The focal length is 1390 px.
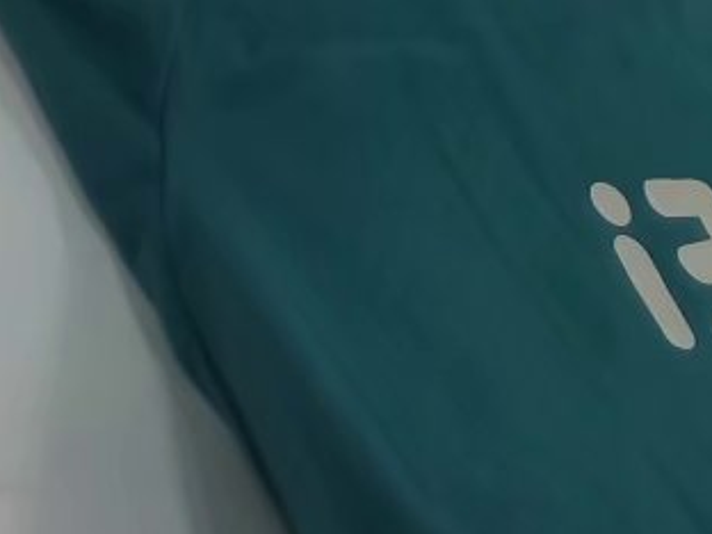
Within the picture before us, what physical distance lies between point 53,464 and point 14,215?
0.053 metres

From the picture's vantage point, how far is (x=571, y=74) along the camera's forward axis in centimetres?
38.6

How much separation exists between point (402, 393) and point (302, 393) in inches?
1.30

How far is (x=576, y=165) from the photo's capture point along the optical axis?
36.2cm

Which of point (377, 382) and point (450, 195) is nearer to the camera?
point (377, 382)

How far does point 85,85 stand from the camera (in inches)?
11.38

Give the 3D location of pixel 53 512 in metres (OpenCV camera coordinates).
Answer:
(-0.050, 0.041, 0.234)

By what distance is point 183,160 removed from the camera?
28.9 centimetres

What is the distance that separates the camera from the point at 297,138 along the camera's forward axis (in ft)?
1.027

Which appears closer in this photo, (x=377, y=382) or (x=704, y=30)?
(x=377, y=382)

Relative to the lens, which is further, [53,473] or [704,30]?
[704,30]

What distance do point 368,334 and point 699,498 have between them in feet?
0.278

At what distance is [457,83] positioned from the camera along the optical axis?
357 millimetres

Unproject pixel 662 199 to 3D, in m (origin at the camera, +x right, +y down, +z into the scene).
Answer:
(0.083, -0.018, 0.371)

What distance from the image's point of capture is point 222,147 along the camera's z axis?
298 millimetres

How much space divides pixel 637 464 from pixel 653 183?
0.099 m

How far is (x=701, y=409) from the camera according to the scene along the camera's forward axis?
1.068 ft

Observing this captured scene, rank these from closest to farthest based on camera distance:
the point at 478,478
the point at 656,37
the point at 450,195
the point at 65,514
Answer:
the point at 65,514, the point at 478,478, the point at 450,195, the point at 656,37

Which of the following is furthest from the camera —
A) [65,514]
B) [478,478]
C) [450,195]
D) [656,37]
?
[656,37]

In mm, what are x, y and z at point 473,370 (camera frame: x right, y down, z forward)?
(25, 22, 295)

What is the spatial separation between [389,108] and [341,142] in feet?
0.073

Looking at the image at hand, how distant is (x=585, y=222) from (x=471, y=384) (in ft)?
0.244

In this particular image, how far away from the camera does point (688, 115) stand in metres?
0.405
